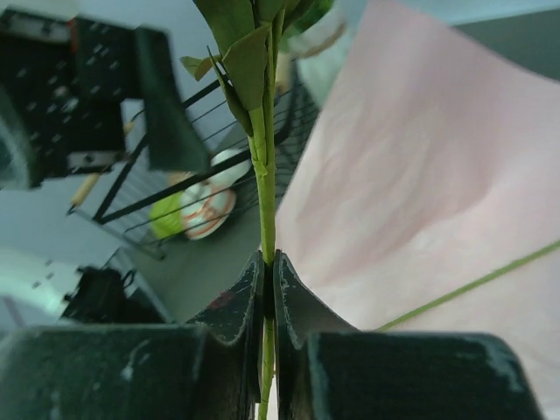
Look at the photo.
### Give me the direct distance from point (187, 40) to point (44, 170). Give it in mm.
707 millimeters.

### Pick the nearer of point (166, 272) and point (99, 22).
Point (99, 22).

### Give me the depth of point (44, 170). Give it in mm.
208 millimeters.

### From where the camera sits, does point (187, 40) lie nearer than point (505, 83)?
No.

### distance point (448, 89) and point (166, 272)
Give it in mm.
561 millimeters.

### what depth is point (479, 85) at
Give it in mm.
381 millimeters.

### How distant is point (479, 85) from point (505, 83)? Give it in mm.
33 millimeters.

### I want to know how far point (448, 89) is from the camera. Give it in mm.
372 millimeters.

